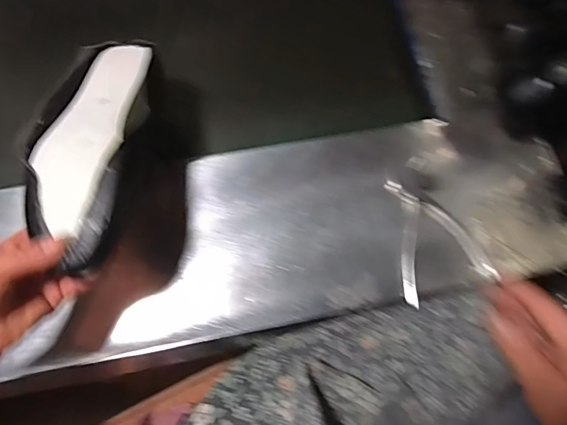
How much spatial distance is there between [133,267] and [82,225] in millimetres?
237

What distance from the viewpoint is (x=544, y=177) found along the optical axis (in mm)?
564

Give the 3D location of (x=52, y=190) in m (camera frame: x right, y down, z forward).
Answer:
(-0.206, -0.019, 0.379)

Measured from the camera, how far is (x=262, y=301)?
524 millimetres

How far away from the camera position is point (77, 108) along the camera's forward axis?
1.435 feet

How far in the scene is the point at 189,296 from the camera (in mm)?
530

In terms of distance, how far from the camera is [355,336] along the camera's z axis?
1.585ft

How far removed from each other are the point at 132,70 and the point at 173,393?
0.41 meters

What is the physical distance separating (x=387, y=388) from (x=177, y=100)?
1.477ft

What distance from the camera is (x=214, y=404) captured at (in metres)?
0.43

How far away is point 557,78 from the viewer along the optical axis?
0.49 meters

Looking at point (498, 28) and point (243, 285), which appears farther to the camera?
point (498, 28)

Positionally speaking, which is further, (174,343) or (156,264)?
(156,264)

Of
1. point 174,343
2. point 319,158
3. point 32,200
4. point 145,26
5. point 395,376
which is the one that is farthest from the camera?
point 145,26

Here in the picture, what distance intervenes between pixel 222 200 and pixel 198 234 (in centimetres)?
5.1

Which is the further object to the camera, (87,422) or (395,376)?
(87,422)

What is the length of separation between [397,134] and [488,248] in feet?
0.61

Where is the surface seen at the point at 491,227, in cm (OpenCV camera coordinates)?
(26.7, 2.0, 55.4)

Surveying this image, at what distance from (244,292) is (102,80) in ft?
0.96

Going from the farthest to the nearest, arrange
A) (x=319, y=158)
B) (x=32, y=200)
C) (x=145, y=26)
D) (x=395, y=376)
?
(x=145, y=26), (x=319, y=158), (x=395, y=376), (x=32, y=200)

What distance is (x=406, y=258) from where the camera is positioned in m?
0.53

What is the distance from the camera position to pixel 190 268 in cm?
53.2

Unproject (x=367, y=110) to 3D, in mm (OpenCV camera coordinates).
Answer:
(128, -156, 658)
